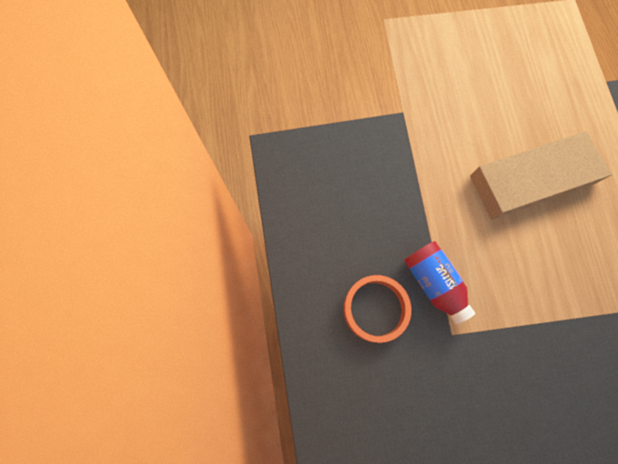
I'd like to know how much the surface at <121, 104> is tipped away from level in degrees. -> around 90°
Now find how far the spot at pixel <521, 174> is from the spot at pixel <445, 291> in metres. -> around 0.219 meters
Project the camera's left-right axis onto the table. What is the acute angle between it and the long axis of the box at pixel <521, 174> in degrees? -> around 19°
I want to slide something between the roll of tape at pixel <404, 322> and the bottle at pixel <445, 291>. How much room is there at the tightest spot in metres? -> around 0.023 meters
